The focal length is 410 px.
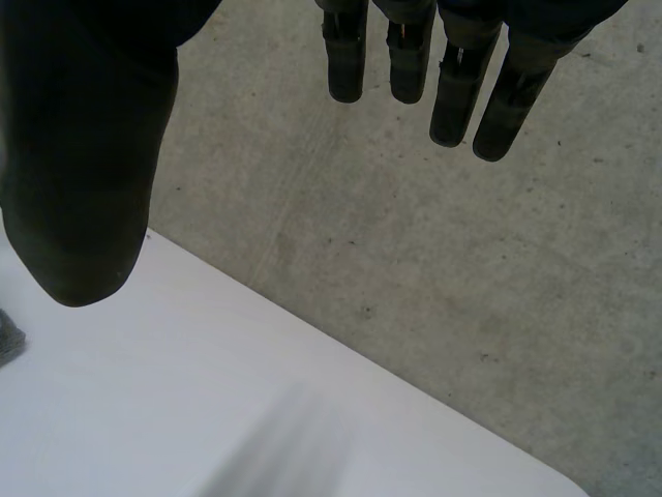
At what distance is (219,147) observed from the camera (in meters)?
0.739

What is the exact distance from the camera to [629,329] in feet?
1.942

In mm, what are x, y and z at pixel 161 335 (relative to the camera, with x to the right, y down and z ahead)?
(-214, 117, 525)

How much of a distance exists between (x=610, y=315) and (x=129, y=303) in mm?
687

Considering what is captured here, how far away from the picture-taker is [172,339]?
0.528 m

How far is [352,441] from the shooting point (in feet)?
1.718

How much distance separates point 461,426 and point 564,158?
0.438 meters

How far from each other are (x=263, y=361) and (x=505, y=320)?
37.9 centimetres

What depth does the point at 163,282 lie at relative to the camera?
0.633 meters

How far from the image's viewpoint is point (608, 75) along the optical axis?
0.558 metres

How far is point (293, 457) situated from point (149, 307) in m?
0.276

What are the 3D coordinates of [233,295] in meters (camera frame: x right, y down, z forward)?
(-0.160, 0.086, 0.695)

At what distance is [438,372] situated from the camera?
2.232 feet

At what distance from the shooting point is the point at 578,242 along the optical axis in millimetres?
596

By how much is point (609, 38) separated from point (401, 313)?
493 mm

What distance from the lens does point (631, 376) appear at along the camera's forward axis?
1.967ft

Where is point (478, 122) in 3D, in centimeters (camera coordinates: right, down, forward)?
(22.9, -18.6, 61.6)

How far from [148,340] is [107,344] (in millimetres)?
48
